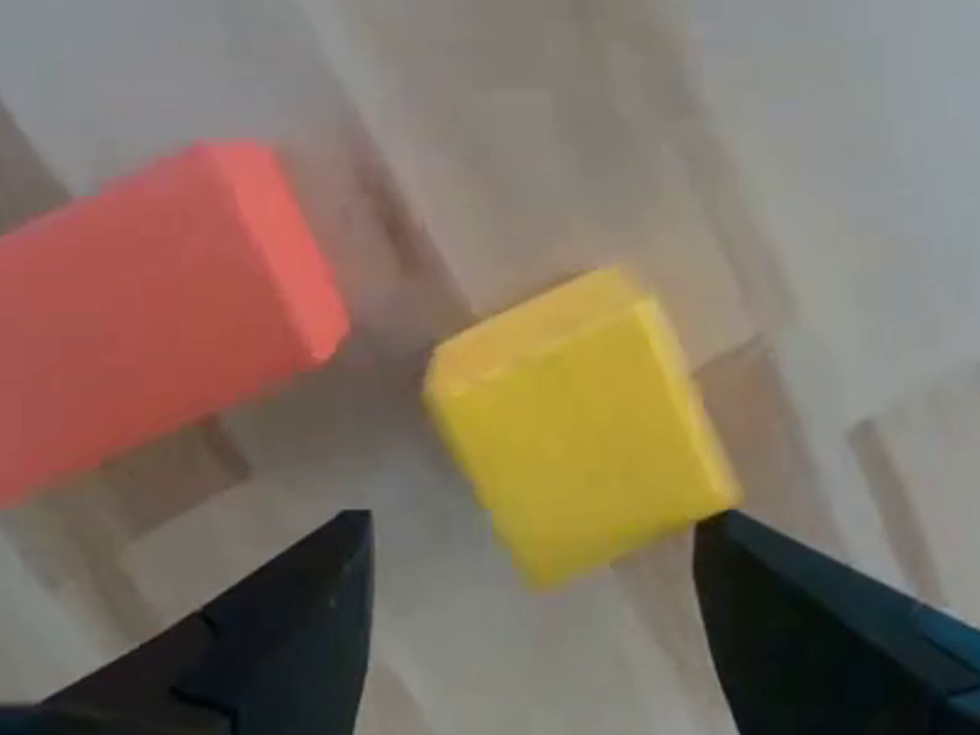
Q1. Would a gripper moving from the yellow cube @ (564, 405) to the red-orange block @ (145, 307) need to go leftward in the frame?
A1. Yes

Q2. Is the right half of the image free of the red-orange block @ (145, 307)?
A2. Yes

